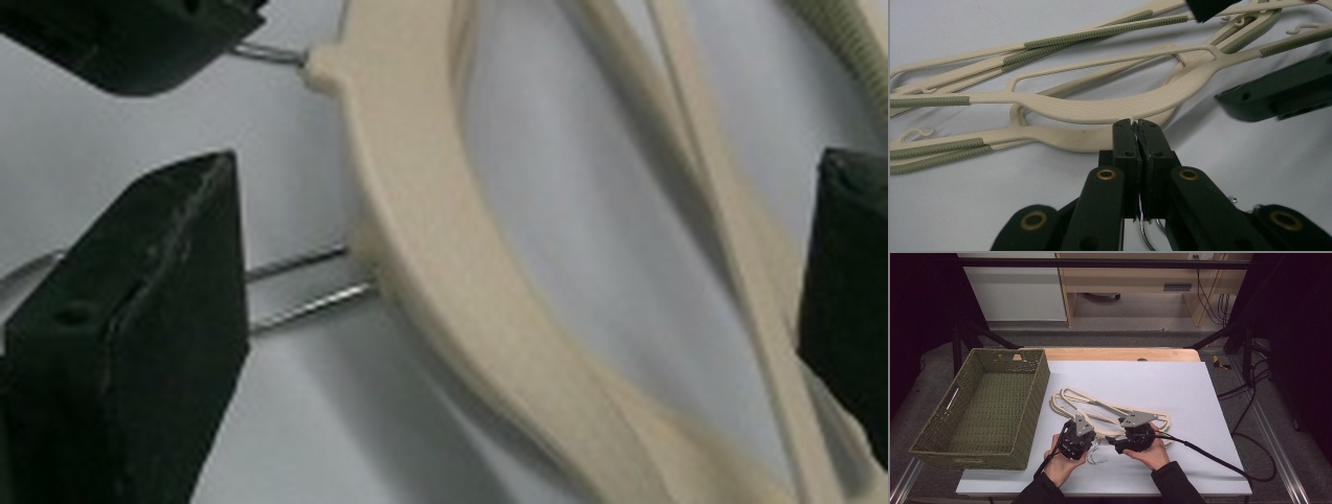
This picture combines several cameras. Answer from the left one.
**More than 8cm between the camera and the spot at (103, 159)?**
Yep.

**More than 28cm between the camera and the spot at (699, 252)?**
Nope.

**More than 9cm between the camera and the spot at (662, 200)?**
Yep.

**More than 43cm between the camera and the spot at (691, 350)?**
Nope.

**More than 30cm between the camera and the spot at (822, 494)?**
Nope.

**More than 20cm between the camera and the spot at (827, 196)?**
Nope.

